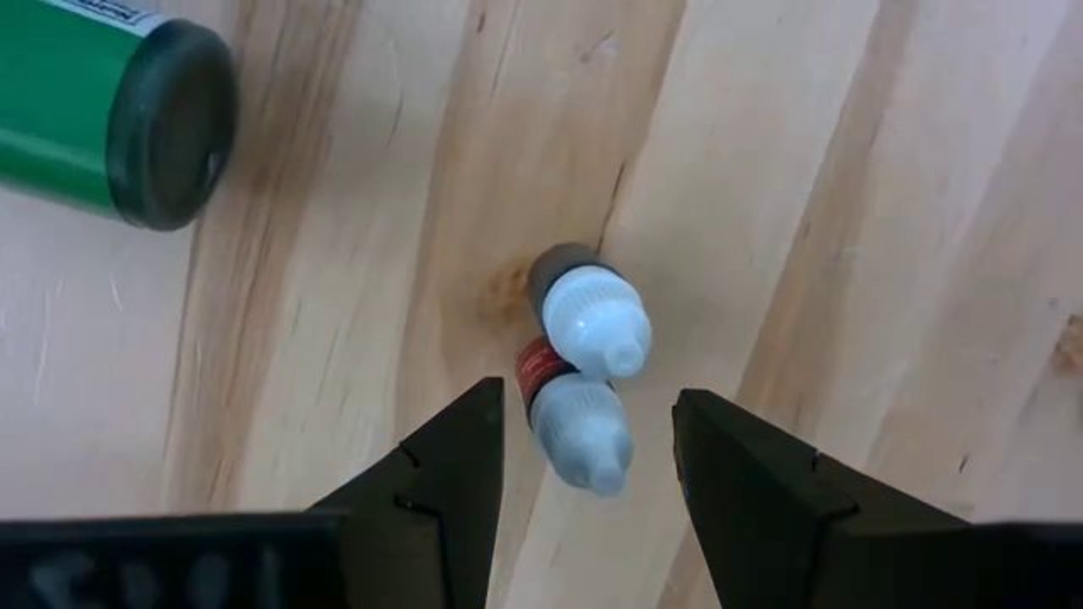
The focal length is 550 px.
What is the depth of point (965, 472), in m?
0.17
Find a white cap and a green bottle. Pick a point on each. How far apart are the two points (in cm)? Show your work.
White cap: at (596, 322), depth ~ 9.0 cm
Green bottle: at (119, 82), depth ~ 7.6 cm
Offset in the image plane ~ 7.6 cm
Depth offset = 9.0 - 7.6 = 1.4 cm
Straight-line distance = sqrt(offset in the image plane**2 + depth offset**2) = sqrt(7.6**2 + 1.4**2) = 7.7 cm
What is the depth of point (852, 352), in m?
0.15
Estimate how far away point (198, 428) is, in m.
0.12
